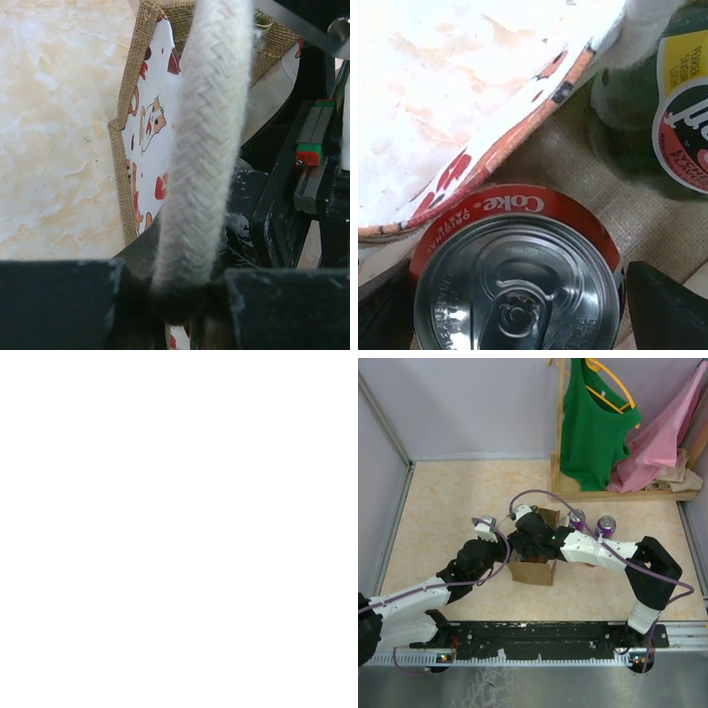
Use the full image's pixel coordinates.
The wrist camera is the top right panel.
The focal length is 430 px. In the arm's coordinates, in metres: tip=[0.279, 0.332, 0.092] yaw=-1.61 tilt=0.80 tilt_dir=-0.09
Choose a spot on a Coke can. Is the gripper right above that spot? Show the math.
Coke can: pixel (514, 311)
Going straight down, the gripper lands at: (525, 268)
Gap right in the picture: about -0.004 m
Gap up in the picture: about -0.005 m
Picture right, in the arm's axes = (cos(yaw), sin(yaw)) = (cos(-1.61), sin(-1.61)) = (-0.039, -0.999)
Picture up, in the arm's axes = (-sin(yaw), cos(yaw)) = (0.999, -0.039)
Move = gap right * picture right + gap up * picture up = -0.004 * (-0.039, -0.999) + (-0.005) * (0.999, -0.039) = (-0.005, 0.004) m
New position = tip + move = (0.279, 0.332) + (-0.005, 0.004) = (0.274, 0.336) m
Distance to move = sqrt((-0.005)^2 + 0.004^2) = 0.006 m
Lined up (within 0.02 m)? 0.006 < 0.02, so yes
